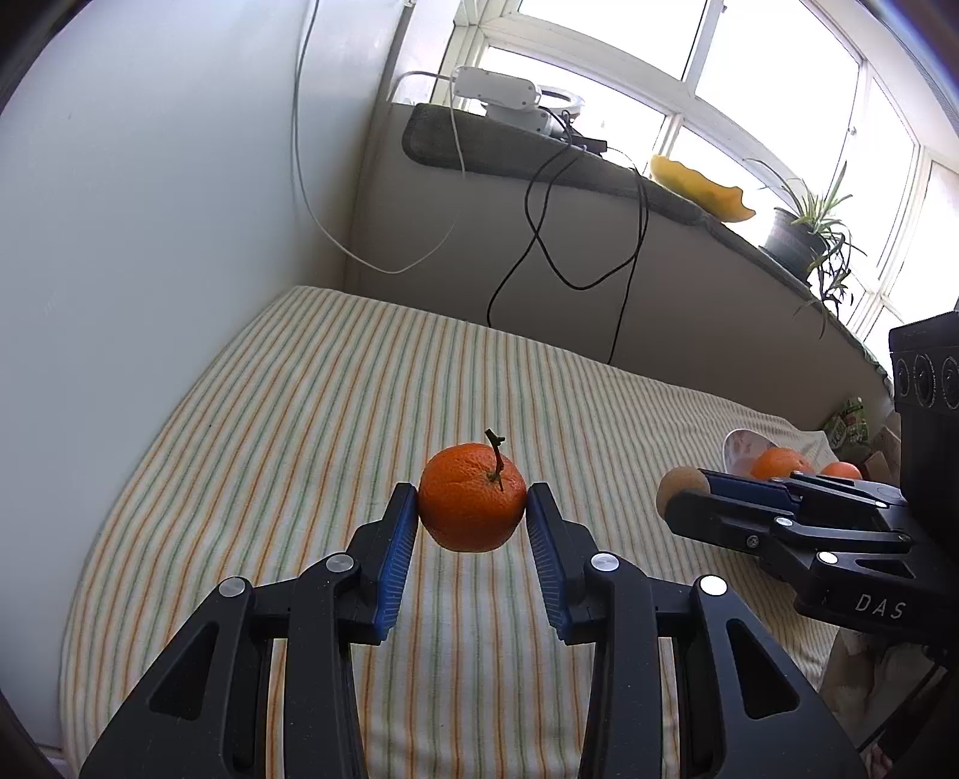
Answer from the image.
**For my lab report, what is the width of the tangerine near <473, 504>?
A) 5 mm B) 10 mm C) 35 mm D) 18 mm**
C

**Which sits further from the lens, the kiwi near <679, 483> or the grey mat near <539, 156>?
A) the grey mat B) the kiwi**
A

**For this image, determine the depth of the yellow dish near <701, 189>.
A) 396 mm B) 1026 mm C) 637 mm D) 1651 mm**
A

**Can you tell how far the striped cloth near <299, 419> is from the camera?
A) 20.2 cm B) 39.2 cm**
A

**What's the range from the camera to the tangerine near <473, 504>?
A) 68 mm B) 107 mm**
B

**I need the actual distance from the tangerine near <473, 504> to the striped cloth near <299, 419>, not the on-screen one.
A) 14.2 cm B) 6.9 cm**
A

